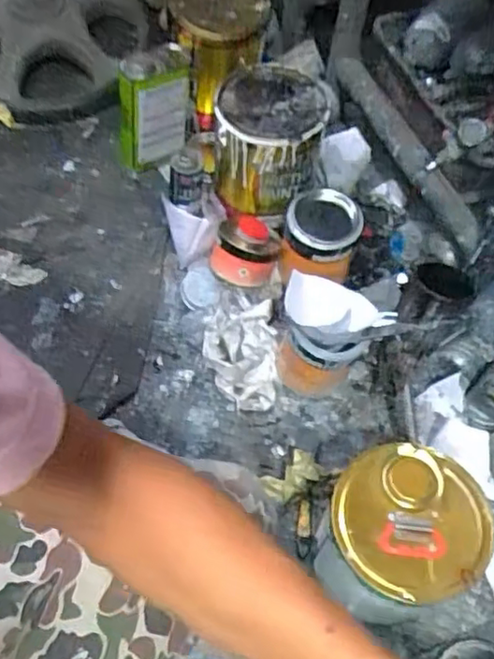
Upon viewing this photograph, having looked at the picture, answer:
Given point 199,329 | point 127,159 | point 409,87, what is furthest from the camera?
point 127,159

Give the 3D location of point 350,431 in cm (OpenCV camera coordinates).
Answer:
(14.9, 14.7, 90.1)

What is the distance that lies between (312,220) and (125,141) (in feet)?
1.172

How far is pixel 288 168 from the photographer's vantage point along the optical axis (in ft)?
3.082

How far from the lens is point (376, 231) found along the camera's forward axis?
1115 millimetres

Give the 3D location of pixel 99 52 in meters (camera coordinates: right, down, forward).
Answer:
(-0.281, -0.524, 1.234)

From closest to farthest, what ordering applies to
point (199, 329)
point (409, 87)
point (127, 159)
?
point (199, 329), point (409, 87), point (127, 159)

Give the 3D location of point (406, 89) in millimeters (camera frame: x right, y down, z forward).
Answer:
(250, -375, 1025)

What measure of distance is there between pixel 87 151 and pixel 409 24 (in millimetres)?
580

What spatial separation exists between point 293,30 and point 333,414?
2.735ft

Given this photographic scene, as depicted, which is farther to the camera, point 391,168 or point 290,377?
point 391,168

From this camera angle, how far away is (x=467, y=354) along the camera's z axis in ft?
2.936

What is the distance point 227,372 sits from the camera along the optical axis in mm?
899

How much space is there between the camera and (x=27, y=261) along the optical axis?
3.339ft

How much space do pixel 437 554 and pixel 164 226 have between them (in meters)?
0.665

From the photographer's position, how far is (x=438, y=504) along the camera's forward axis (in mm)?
644

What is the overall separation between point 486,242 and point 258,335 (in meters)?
0.350

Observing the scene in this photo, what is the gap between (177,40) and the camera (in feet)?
3.478

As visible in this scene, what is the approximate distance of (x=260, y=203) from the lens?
3.379ft

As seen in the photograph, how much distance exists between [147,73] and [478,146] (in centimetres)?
51.5

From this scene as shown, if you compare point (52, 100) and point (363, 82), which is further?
point (52, 100)

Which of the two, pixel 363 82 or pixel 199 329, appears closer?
pixel 199 329

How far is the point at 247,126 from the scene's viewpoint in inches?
36.11
